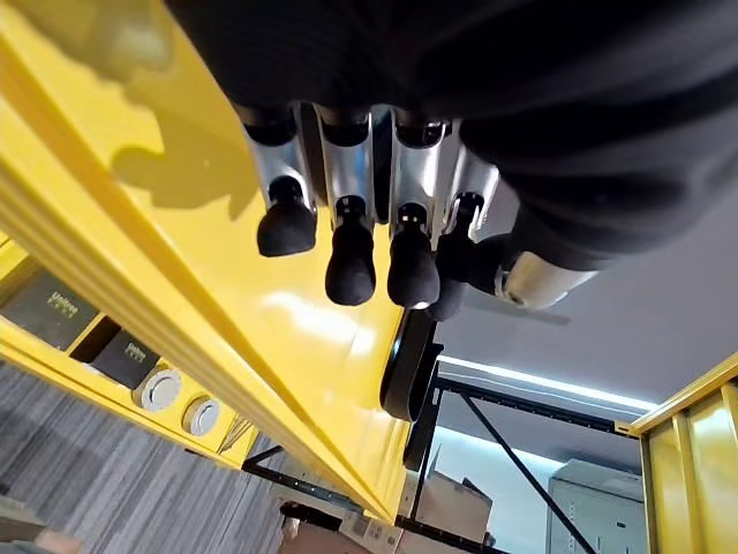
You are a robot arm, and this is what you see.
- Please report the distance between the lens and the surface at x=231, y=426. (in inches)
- 37.3 inches
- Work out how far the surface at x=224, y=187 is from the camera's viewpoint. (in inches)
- 5.6 inches
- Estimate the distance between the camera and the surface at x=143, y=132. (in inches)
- 4.3 inches
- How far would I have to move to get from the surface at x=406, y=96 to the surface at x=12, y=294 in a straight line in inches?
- 23.0 inches
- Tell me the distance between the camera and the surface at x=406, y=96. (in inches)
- 2.7 inches
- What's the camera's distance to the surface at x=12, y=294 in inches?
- 17.3 inches
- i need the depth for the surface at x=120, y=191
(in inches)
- 4.2 inches
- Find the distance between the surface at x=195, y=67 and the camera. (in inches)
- 4.8 inches
